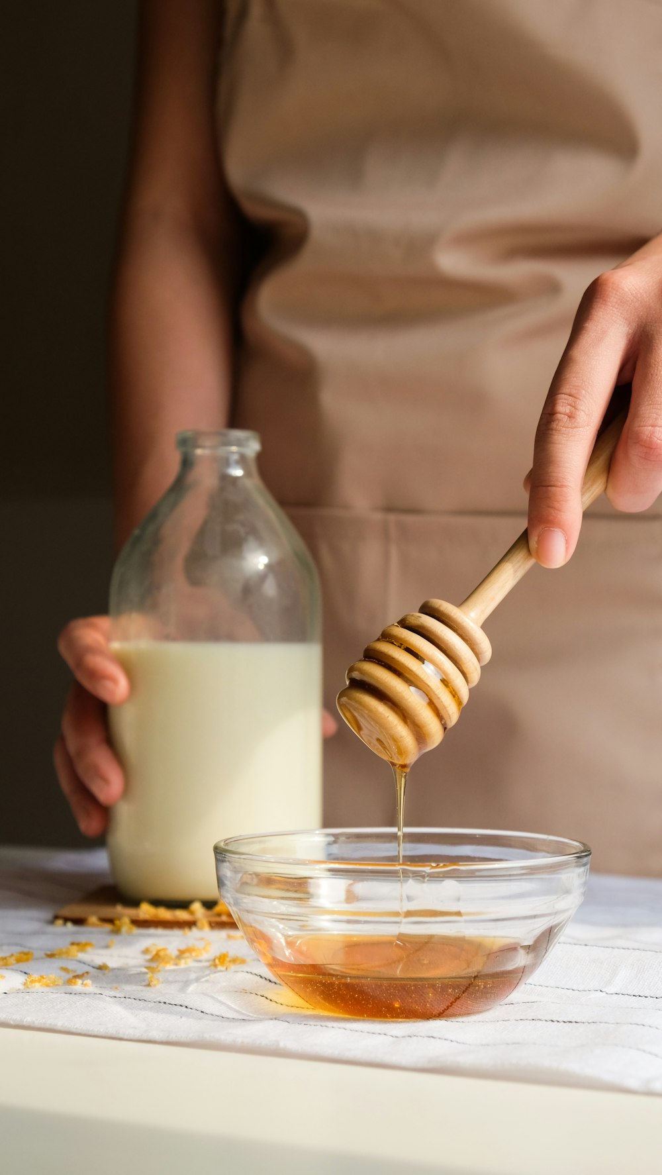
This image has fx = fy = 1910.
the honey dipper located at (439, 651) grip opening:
3.2 centimeters.
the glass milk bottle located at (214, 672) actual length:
20.3 centimeters.
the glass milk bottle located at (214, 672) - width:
8.9 centimeters.
